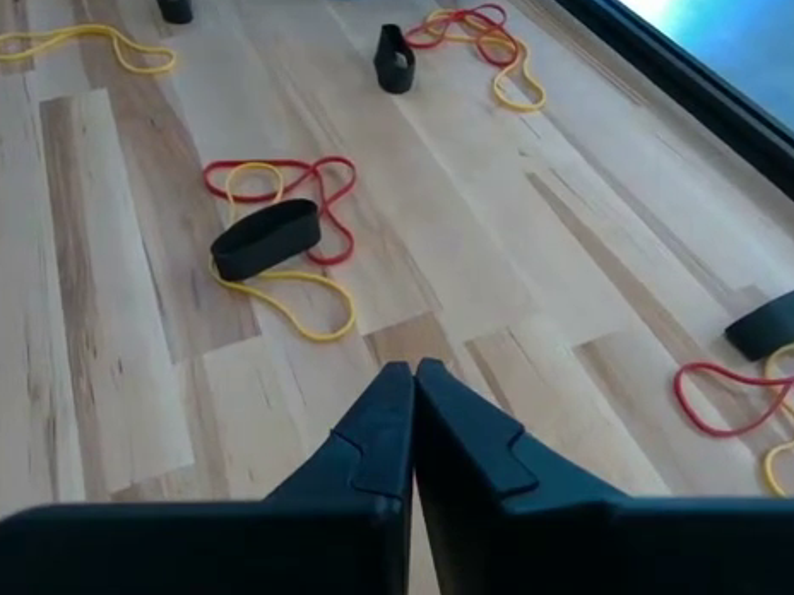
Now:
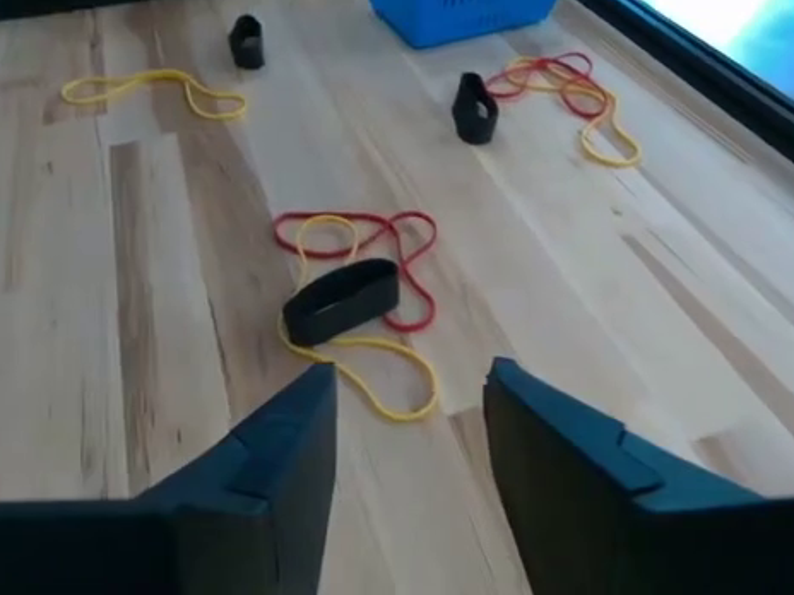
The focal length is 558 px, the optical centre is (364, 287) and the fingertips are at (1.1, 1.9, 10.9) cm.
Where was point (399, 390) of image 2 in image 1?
[320, 314]
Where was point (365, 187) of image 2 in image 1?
[290, 135]
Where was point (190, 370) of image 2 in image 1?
[128, 307]
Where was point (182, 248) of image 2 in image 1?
[116, 198]
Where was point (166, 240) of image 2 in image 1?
[101, 190]
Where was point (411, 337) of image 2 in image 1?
[331, 269]
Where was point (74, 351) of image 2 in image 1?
[16, 296]
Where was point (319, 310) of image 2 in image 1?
[245, 248]
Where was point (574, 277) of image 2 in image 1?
[481, 212]
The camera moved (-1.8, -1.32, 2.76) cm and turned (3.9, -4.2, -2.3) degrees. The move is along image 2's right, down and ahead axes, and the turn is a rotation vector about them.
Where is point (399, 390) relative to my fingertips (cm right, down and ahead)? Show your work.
In image 1: (320, 314)
Lens distortion: small
With the camera's turn undone = (320, 314) rotated by (-3.9, 4.2, 2.3) degrees = (359, 351)
Parallax in x = 359 - 399 = -40 px
Pixels from centre = 359 - 364 = -5 px
Depth = (focal length * move right - pixels from centre * move ahead) / parallax = (558 * (-1.8) - (-5) * 2.76) / (-40) = (-1004.4 - (-13.8)) / (-40) = -990.6 / (-40) = 24.8 cm
Right of the camera = (x - centre x) * depth / focal length = (399 - 364) * 24.8 / 558 = 1.6 cm
Down from the camera = (y - centre y) * depth / focal length = (390 - 287) * 24.8 / 558 = 4.6 cm
Offset = (right, down, depth) - fingertips = (1.6, 4.6, 24.8) - (1.1, 1.9, 10.9) = (0.5, 2.7, 13.9) cm
Would the fingertips close on that exact spot? no
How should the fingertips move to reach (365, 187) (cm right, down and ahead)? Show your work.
In image 1: (290, 135)
Lens distortion: small
With the camera's turn undone = (290, 135) rotated by (-3.9, 4.2, 2.3) degrees = (337, 174)
Parallax in x = 337 - 365 = -28 px
Pixels from centre = 337 - 364 = -27 px
Depth = (focal length * move right - pixels from centre * move ahead) / parallax = (558 * (-1.8) - (-27) * 2.76) / (-28) = (-1004.4 - (-74.52)) / (-28) = -929.88 / (-28) = 33.2 cm
Right of the camera = (x - centre x) * depth / focal length = (365 - 364) * 33.2 / 558 = 0.1 cm
Down from the camera = (y - centre y) * depth / focal length = (187 - 287) * 33.2 / 558 = -5.9 cm
Offset = (right, down, depth) - fingertips = (0.1, -5.9, 33.2) - (1.1, 1.9, 10.9) = (-1.0, -7.8, 22.3) cm
Would the fingertips close on that exact spot? no
